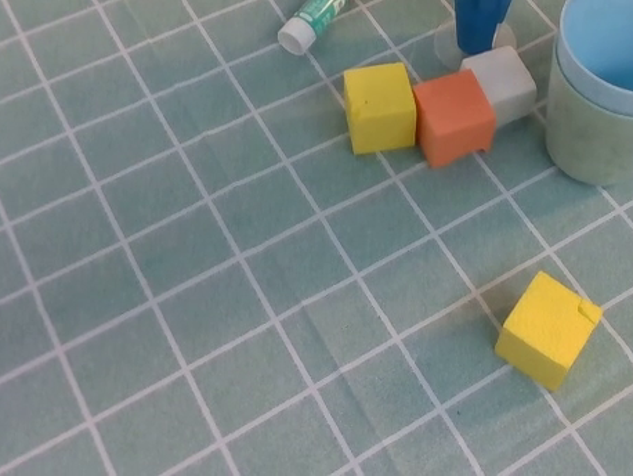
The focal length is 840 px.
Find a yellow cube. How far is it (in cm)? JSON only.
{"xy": [548, 330], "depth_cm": 38.7}
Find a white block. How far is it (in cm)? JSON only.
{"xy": [505, 78], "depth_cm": 47.2}
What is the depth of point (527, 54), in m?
0.520
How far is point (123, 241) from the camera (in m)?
0.442
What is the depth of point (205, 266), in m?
0.436
